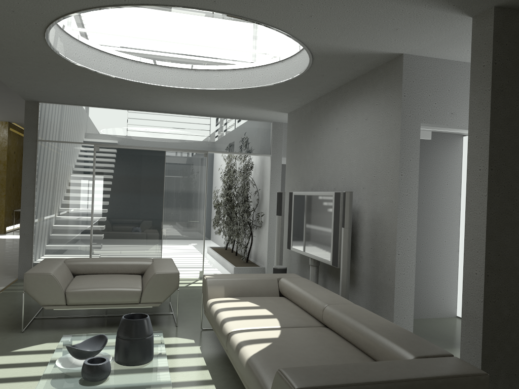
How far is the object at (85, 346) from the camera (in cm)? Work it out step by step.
Endpoints: (69, 353), (107, 339)
True span ≈ 28.9 cm
Apparent span = √((107 − 69)² + (353 − 339)²) = 40 px
Focal length ≈ 450 px
Depth = focal length × true span / apparent span = 450 × 28.9 / 40 = 325.1 cm
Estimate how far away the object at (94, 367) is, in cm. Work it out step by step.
Endpoints: (81, 369), (111, 369)
True span ≈ 18.8 cm
Apparent span = 111 − 81 = 30 px
Depth = focal length × true span / apparent span = 450 × 18.8 / 30 = 282.0 cm
